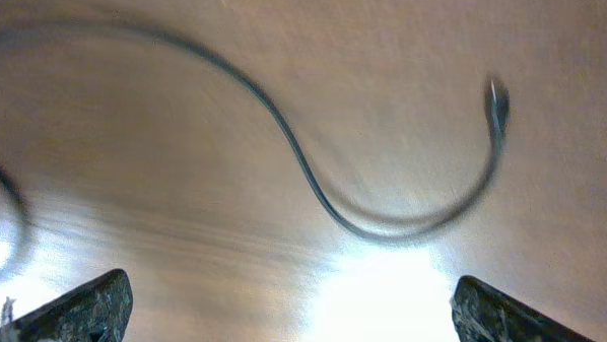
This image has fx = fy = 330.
Input: How far does pixel (51, 124) lie from the point of view of this shot (m)? Answer in a sentence.
Output: It's about 0.268m away.
Input: Quick sanity check: pixel (319, 112) more than 0.52m out from the camera? (Y/N)
Output: N
Input: In this photo, does pixel (604, 114) lie less than 0.47m from the point the shot was taken from? (Y/N)
Output: Y
Input: I'd like the distance from the camera to pixel (74, 229). Give it in m. Answer in a sentence.
Output: It's roughly 0.291m from the lens.
Input: How far off is pixel (58, 129) from whoever took this picture (m)? Answer in a sentence.
Output: It's roughly 0.269m from the lens.
Input: If I'm looking through this camera, how far away is pixel (96, 62) (m)? Tell me briefly.
Output: Close to 0.257m.
Input: Tell me if pixel (109, 90) is beyond 0.4m from the camera. (Y/N)
Output: N
